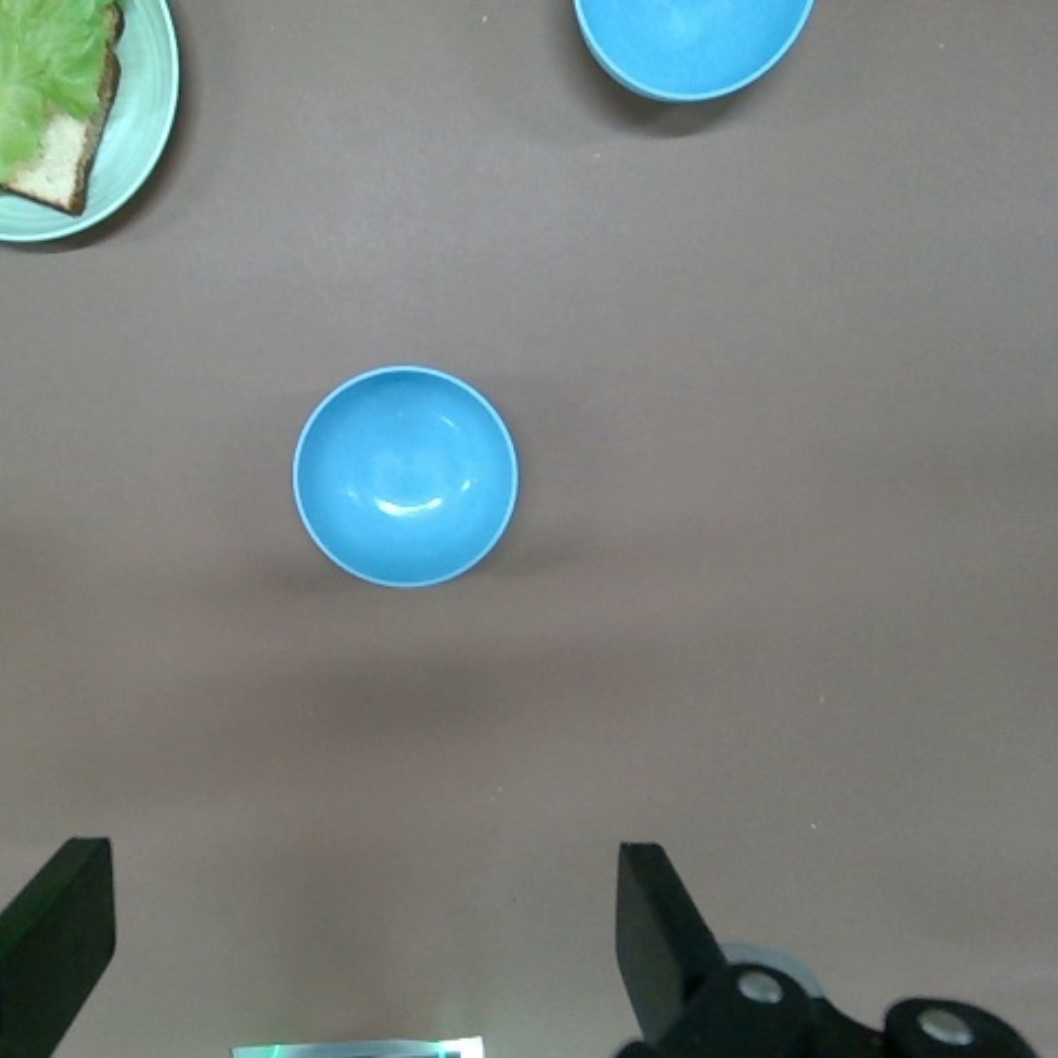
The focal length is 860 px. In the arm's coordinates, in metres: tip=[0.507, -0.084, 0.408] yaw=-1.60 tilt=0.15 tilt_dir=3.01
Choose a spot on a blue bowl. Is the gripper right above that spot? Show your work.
Blue bowl: at (404, 457)
Where the gripper would land: (416, 490)
Offset right in the picture ≈ -0.007 m
Offset up in the picture ≈ 0.022 m
Picture right, in the arm's axes = (cos(yaw), sin(yaw)) = (cos(-1.60), sin(-1.60)) = (-0.029, -1.000)
Picture up, in the arm's axes = (-sin(yaw), cos(yaw)) = (1.000, -0.029)
Move = offset right × picture right + offset up × picture up = -0.007 × (-0.029, -1.000) + 0.022 × (1.000, -0.029) = (0.022, 0.006) m
Goal = tip + move = (0.507, -0.084) + (0.022, 0.006) = (0.529, -0.078) m
Length of the move = √(0.022² + 0.006²) = 0.023 m
Lined up (within 0.02 m)? 0.023 ≥ 0.02, so no
